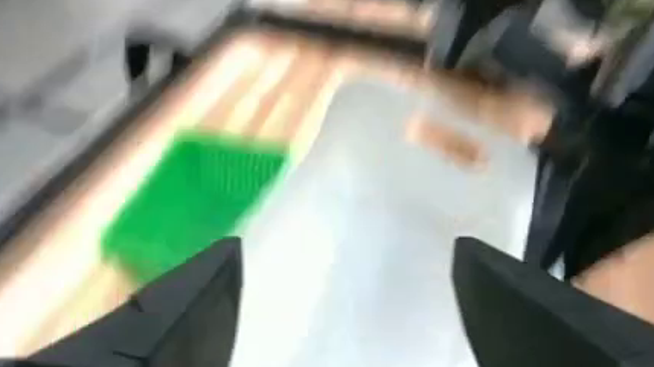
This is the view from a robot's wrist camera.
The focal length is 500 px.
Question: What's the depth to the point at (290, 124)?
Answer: Roughly 0.606 m.

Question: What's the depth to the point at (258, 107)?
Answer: Roughly 0.627 m.

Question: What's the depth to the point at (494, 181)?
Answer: Roughly 0.545 m.

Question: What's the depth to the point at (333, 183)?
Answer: Roughly 0.527 m.

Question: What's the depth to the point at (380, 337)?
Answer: Roughly 0.393 m.

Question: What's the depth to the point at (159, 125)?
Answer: Roughly 0.586 m.

